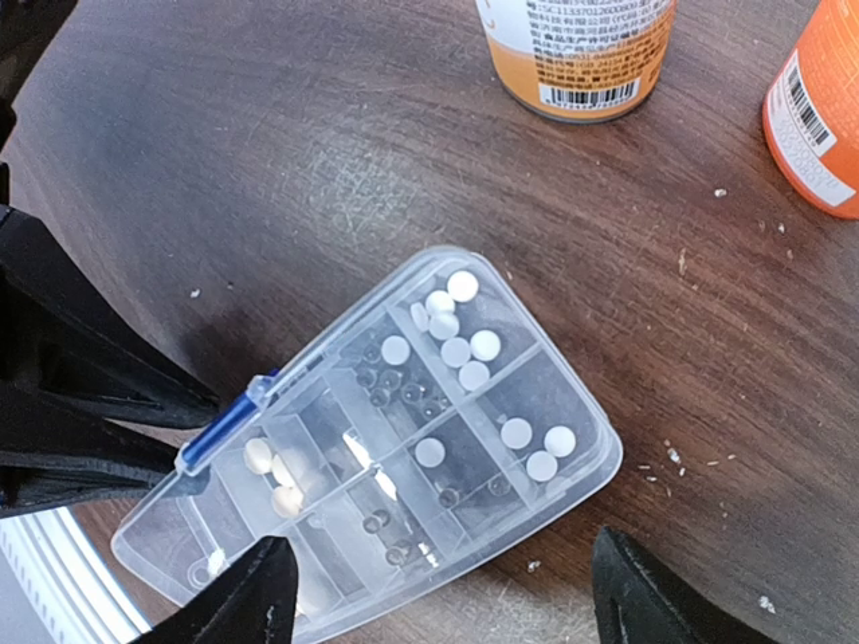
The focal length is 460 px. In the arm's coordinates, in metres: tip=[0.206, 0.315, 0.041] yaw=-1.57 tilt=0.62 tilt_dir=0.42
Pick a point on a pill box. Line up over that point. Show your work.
Pill box: at (397, 490)
Where the gripper would land: (456, 546)
Offset right in the image ≈ -0.015 m
Offset up in the image ≈ 0.014 m
Image right, in the arm's axes = (cos(yaw), sin(yaw)) = (cos(-1.57), sin(-1.57)) = (0.001, -1.000)
Image up, in the arm's axes = (-sin(yaw), cos(yaw)) = (1.000, 0.001)
Move = offset right × image right + offset up × image up = -0.015 × (0.001, -1.000) + 0.014 × (1.000, 0.001) = (0.014, 0.015) m
Goal = tip + move = (0.206, 0.315) + (0.014, 0.015) = (0.220, 0.330) m
Length of the move = √(0.014² + 0.015²) = 0.021 m
Lined up to begin with (within 0.02 m)? 0.021 ≥ 0.02, so no
